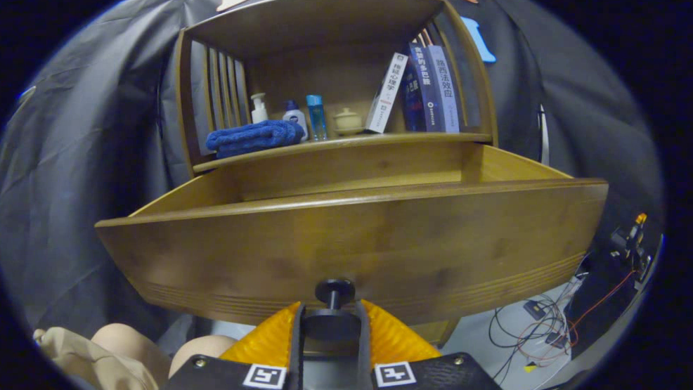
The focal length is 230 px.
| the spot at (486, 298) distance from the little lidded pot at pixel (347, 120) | 527 mm. |
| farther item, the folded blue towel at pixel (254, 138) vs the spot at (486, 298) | The folded blue towel at pixel (254, 138). |
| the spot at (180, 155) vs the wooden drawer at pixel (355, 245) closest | The wooden drawer at pixel (355, 245). |
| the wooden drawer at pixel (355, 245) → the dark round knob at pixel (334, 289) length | 39 mm. |
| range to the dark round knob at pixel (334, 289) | 145 mm. |
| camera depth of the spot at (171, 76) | 558 mm. |
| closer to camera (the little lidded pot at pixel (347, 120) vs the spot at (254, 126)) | The spot at (254, 126). |
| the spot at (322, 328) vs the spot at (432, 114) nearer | The spot at (322, 328). |
